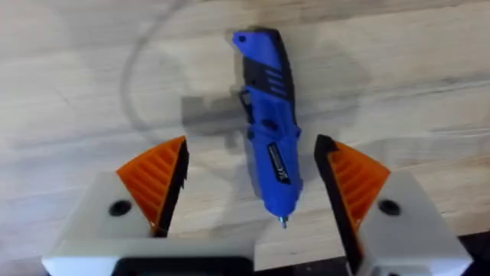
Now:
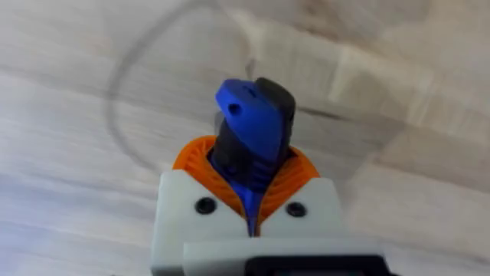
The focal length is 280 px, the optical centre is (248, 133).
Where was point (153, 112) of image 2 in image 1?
[89, 51]
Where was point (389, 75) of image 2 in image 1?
out of view
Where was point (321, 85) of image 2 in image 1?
out of view
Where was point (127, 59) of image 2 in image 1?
[45, 10]
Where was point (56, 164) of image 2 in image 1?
[37, 132]
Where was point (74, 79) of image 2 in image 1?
[13, 47]
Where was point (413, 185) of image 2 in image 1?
[353, 29]
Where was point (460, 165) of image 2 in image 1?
out of view
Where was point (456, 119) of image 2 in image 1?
out of view
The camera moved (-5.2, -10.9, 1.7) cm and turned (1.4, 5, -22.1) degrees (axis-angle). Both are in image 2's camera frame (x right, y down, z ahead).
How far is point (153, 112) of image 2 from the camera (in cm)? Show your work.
Same point in image 1: (89, 51)
Lens distortion: small
Without the rotation = (89, 51) rotated by (-1.4, -5, 22.1) degrees = (101, -6)
Disparity in y = -6 - 112 = -118 px
Pixels from centre = -6 - 133 = -139 px
Depth = (focal length * move down - pixels from centre * move ahead) / disparity = (280 * (-10.9) - (-139) * 1.7) / (-118) = (-3052 - (-236.3)) / (-118) = -2815.7 / (-118) = 23.9 cm
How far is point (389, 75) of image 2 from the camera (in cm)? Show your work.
Same point in image 1: out of view, so can't triangulate
Estimated depth ~ 23.6 cm
